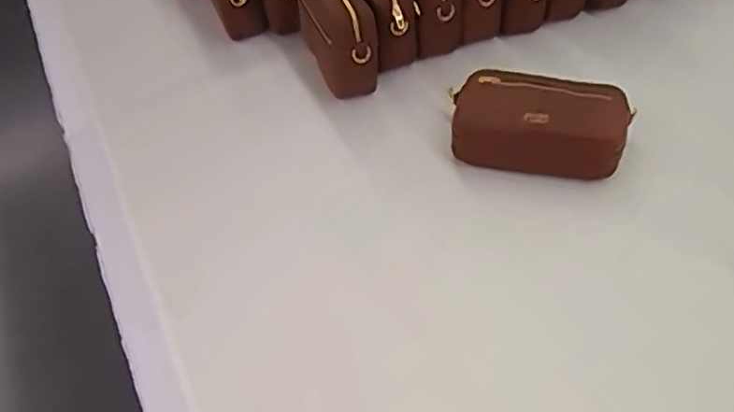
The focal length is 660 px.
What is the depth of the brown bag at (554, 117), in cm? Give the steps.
Edge pixels: (453, 111), (628, 134)
Actual size ~ 20.8 cm
Size in the image = sqrt((628 - 453)**2 + (134 - 111)**2) = 177 px
Depth = focal length * actual size / size in the image = 660 * 20.8 / 177 = 77.6 cm
